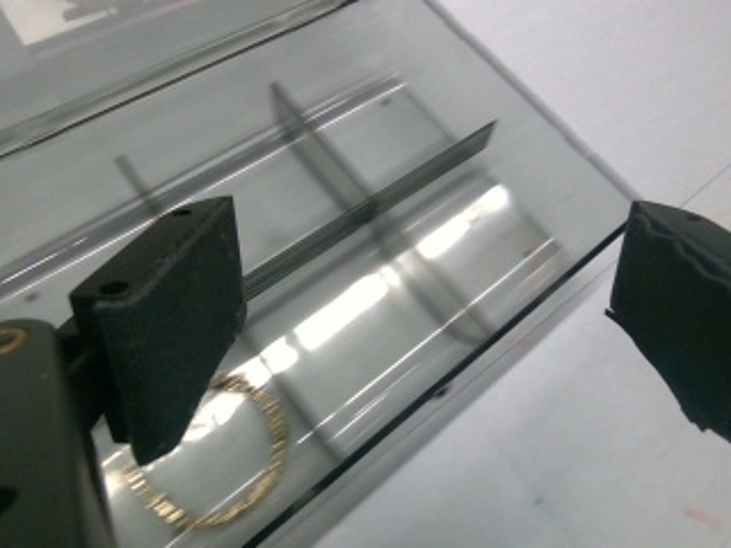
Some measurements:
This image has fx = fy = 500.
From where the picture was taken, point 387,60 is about 22.2 cm away.
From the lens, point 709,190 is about 21.2 cm away.
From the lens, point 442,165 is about 19.3 cm away.
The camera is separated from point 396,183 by 17.9 cm.
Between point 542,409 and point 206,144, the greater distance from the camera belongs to point 206,144.
